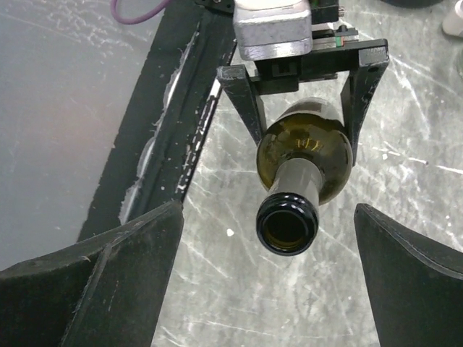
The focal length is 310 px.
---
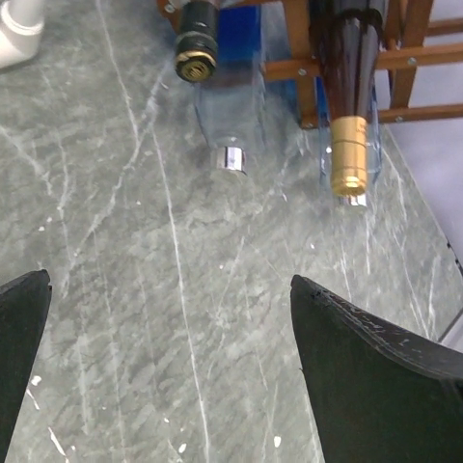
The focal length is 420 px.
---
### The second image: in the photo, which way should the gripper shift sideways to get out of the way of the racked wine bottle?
Left.

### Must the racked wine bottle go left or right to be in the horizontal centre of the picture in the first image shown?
Left.

